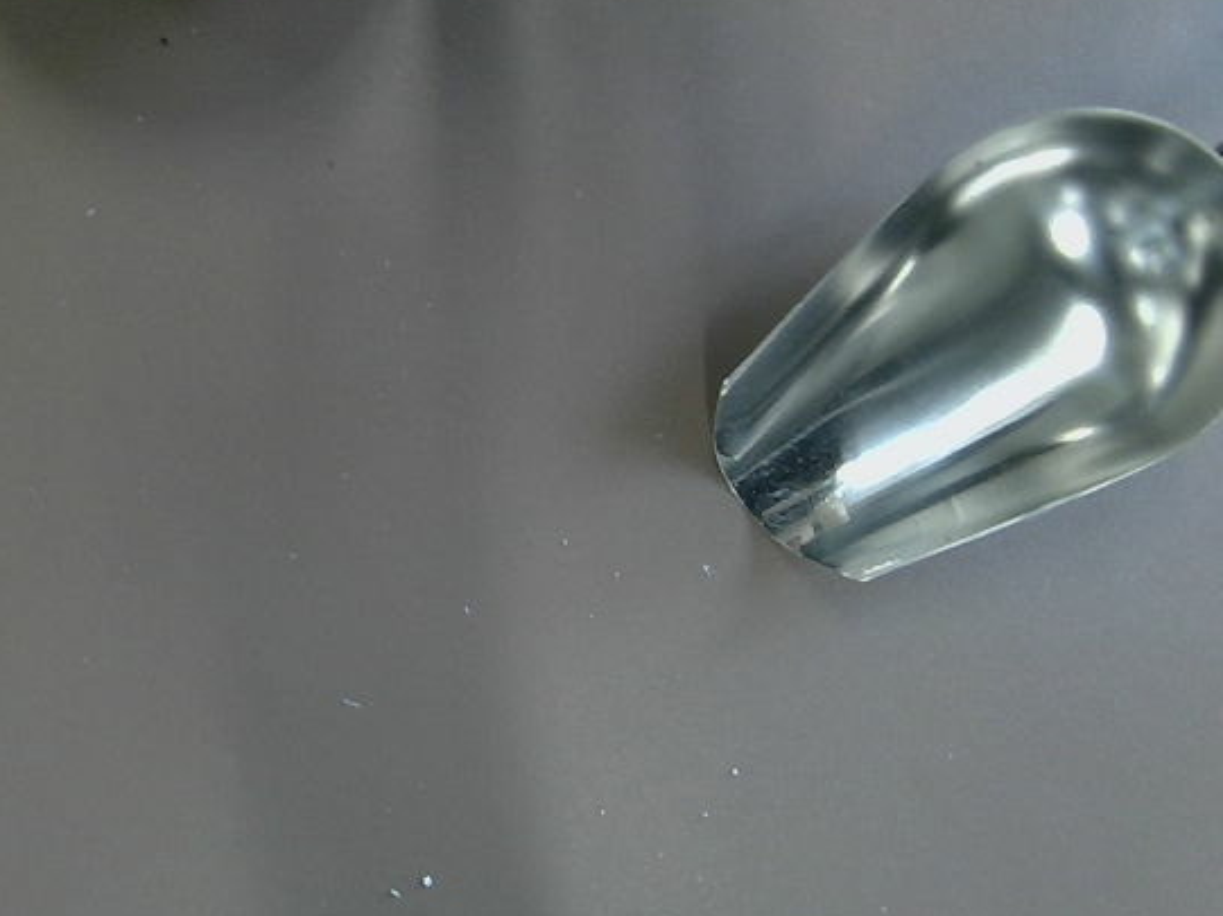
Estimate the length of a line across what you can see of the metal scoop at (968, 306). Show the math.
Physical size ≈ 9.5 cm
Opposite edges: (920, 189), (1049, 505)
Size in the image = √((1049 - 920)² + (505 - 189)²) = 341 px
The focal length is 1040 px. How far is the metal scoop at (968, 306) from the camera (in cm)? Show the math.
Depth = focal length · physical size / size in the image = 1040 · 9.5 / 341 = 29.0 cm
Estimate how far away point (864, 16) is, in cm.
31.3
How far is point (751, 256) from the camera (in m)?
0.317
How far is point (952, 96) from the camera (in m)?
0.312
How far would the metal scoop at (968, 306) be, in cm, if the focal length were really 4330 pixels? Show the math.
Depth = focal length · physical size / size in the image = 4330 · 9.5 / 341 = 120.6 cm
